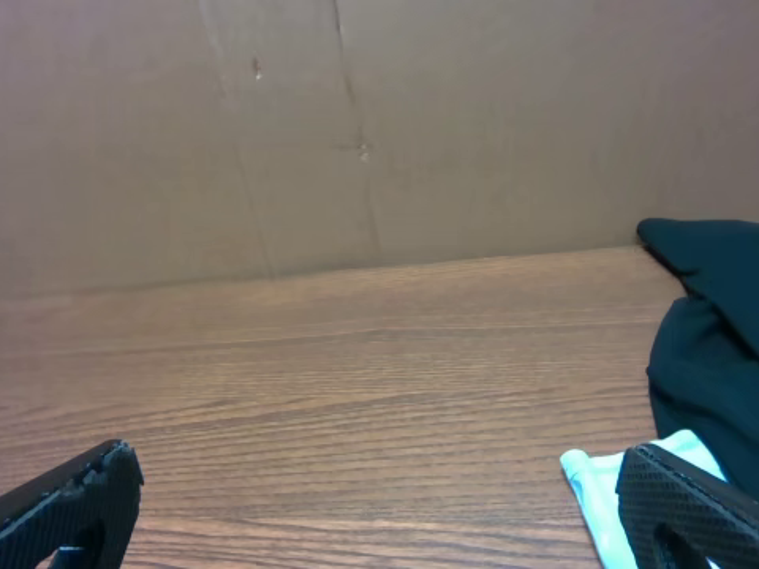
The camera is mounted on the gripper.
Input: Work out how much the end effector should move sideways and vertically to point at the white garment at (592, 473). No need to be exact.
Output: 126mm right, 158mm down
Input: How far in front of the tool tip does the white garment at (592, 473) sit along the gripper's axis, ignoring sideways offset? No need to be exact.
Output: 158mm
